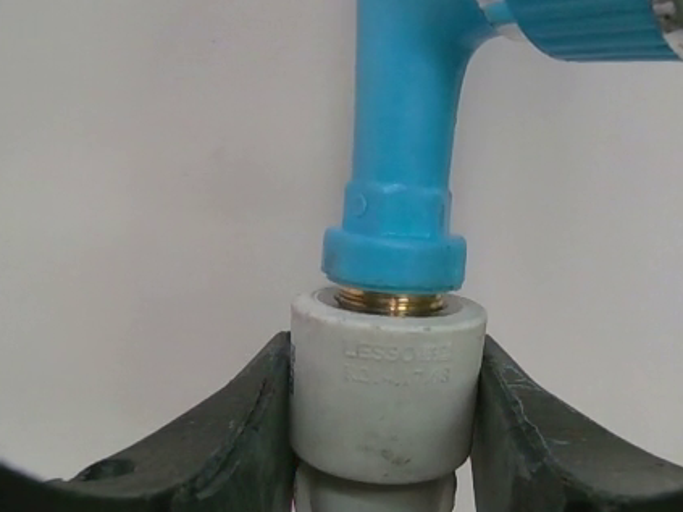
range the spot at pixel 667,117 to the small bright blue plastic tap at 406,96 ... 23.6 cm
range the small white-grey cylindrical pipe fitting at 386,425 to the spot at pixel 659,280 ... 23.7 cm
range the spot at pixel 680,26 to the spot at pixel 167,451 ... 8.8 cm
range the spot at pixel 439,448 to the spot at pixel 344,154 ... 28.3 cm
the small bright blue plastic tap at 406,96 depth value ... 11.4 cm
